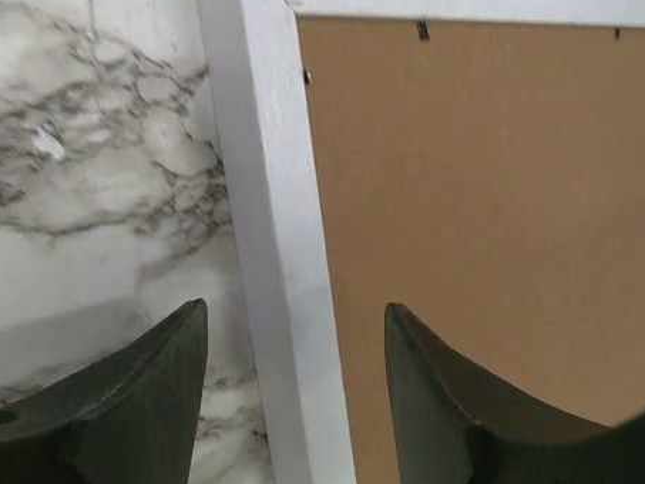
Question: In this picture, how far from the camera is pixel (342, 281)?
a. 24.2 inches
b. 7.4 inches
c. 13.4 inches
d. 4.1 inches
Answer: b.

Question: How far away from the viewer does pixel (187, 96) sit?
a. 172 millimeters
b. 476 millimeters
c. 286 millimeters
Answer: a.

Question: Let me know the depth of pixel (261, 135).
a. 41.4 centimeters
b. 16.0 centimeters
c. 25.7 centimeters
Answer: b.

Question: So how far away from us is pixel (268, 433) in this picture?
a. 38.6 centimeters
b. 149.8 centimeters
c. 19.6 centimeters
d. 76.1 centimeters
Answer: c.

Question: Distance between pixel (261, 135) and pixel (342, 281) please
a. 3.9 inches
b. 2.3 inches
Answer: b.

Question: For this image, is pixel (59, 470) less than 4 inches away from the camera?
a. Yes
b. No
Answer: a.

